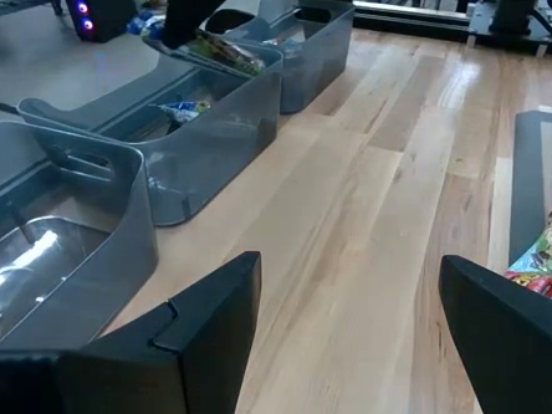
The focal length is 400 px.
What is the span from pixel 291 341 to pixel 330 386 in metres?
0.036

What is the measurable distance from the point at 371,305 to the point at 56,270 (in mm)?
224

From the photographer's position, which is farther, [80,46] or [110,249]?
[80,46]

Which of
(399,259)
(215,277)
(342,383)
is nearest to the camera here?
(215,277)

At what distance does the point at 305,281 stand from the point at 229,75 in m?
0.259

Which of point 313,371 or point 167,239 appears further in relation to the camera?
point 167,239

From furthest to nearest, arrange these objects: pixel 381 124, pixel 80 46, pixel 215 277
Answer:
pixel 80 46, pixel 381 124, pixel 215 277

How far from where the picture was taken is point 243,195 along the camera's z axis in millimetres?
360

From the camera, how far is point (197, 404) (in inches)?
2.65

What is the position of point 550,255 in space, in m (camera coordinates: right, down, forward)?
(0.191, 0.034, 0.260)

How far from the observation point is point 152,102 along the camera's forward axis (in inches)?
16.74

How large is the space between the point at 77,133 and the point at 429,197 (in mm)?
278

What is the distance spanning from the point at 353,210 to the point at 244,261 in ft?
0.811

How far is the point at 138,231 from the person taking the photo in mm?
272

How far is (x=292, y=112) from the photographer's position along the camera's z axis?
474mm

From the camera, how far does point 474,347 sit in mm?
83

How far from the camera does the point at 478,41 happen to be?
0.629 m

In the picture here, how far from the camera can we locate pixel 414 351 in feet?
0.767

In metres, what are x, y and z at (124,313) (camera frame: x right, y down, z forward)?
(-0.097, 0.069, 0.273)

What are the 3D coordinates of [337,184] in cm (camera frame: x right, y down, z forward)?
(5.7, -2.0, 36.5)

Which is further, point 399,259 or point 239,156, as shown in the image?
point 239,156

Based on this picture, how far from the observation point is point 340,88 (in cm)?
52.3

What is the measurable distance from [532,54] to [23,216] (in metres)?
0.716
